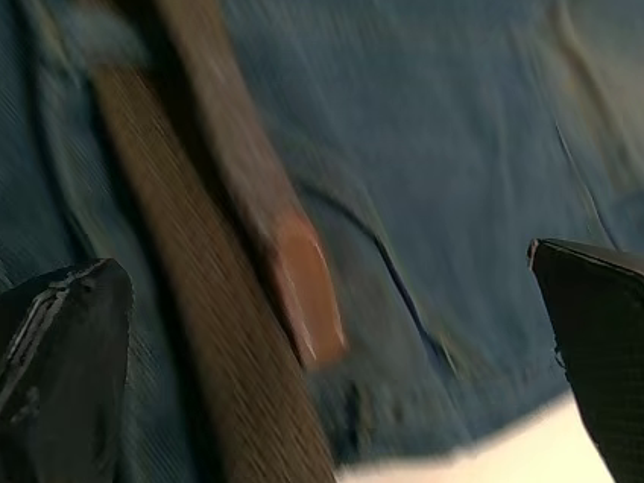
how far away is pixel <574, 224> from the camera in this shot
approximately 11.0 in
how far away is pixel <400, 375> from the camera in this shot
approximately 6.8 in
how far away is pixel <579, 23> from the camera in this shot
approximately 13.4 in
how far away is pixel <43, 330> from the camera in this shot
approximately 2.6 in
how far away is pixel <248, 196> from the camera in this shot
approximately 5.0 in
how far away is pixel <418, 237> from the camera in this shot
approximately 8.0 in
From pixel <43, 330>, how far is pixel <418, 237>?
approximately 6.0 in
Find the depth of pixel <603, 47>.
approximately 13.9 in
